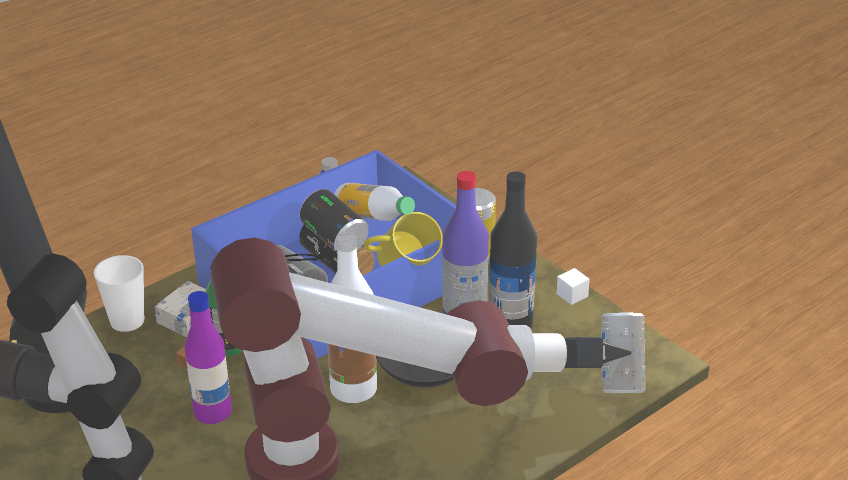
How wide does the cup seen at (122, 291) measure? 0.07 meters
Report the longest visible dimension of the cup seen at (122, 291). 0.13 meters
